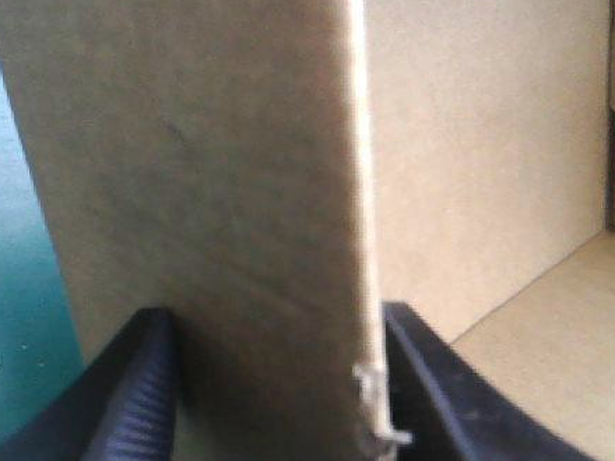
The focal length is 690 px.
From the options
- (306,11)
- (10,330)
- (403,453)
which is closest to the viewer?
(306,11)

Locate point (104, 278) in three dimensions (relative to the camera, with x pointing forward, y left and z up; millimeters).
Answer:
(136, 40, -10)

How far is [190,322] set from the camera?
0.12 meters

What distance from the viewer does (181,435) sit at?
13.5 centimetres

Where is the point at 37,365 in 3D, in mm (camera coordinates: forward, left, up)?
(286, 111, -55)

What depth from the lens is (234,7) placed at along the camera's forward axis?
0.08 m

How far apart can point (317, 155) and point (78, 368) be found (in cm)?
24.4

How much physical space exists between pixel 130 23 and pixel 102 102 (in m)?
0.02

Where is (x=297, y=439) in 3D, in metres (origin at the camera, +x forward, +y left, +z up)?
(0.105, 0.002, -0.031)

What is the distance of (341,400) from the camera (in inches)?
3.68

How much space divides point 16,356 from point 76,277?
0.514ft

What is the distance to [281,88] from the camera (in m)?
0.08

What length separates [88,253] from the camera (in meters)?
0.14

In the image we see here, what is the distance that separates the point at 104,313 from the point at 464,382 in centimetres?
8.0

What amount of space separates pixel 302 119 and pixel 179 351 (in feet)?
0.19

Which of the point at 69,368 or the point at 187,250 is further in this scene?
the point at 69,368

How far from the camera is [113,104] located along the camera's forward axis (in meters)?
0.11

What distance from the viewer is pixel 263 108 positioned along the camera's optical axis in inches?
3.24

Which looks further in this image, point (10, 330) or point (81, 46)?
point (10, 330)

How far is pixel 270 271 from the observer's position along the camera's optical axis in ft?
0.31

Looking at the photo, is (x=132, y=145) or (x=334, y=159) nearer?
(x=334, y=159)

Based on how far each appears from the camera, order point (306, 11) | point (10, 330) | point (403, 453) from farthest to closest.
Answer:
point (10, 330) > point (403, 453) > point (306, 11)

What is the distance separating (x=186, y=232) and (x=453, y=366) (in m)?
0.04
